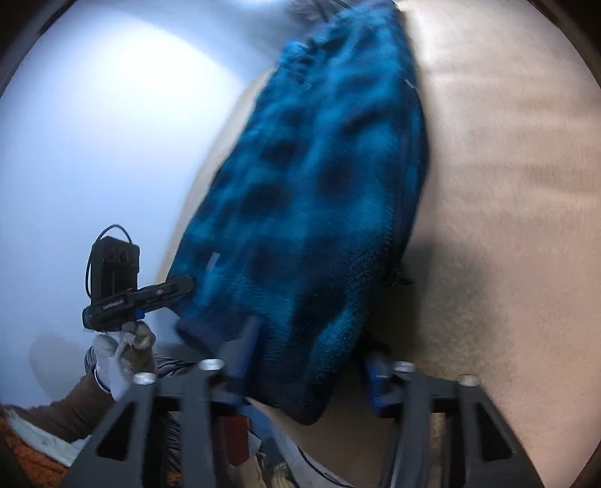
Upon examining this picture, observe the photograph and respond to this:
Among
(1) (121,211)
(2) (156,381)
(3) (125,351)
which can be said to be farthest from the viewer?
(1) (121,211)

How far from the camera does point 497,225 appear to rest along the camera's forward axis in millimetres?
89

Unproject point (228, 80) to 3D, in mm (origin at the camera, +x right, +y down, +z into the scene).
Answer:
(-230, -574, 541)

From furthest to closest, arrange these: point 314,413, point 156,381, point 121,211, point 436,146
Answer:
point 121,211, point 436,146, point 314,413, point 156,381

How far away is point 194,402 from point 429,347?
0.11 metres

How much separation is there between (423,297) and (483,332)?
4.0 centimetres

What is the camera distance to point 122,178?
413 mm

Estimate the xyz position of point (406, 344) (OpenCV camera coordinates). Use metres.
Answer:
(0.057, 0.045, 0.111)

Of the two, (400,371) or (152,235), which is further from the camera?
(152,235)

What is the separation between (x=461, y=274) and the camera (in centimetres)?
10.0

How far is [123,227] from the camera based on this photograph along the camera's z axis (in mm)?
435

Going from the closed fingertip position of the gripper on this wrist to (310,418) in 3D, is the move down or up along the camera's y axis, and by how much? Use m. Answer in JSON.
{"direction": "down", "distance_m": 0.036}

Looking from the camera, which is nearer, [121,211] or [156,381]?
[156,381]

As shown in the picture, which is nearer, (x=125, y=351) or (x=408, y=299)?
(x=408, y=299)

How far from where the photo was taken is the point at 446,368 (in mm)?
91

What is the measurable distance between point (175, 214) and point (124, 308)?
0.39 metres

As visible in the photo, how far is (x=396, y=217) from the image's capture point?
0.10m

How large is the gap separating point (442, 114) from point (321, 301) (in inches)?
6.37

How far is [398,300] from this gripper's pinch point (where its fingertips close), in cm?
5.6

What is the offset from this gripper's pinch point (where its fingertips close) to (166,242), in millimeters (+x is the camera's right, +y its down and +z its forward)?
(-345, -85, 395)

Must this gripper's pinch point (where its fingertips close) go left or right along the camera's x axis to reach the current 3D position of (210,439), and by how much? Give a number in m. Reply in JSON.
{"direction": "left", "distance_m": 0.024}

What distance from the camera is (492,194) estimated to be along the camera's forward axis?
0.09 m

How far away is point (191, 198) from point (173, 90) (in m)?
0.34

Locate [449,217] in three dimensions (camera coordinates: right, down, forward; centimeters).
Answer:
(8.4, -2.5, 11.2)

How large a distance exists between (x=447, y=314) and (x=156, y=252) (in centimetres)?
60.3

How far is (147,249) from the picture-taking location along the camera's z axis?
0.49m

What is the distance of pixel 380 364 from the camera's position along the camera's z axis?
79mm
